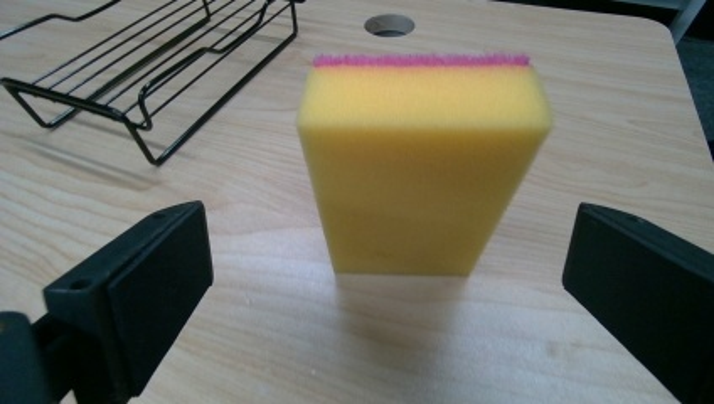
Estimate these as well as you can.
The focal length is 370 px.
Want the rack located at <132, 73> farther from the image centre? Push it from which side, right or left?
right
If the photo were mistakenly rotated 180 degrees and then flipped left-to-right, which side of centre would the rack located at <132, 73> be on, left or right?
left
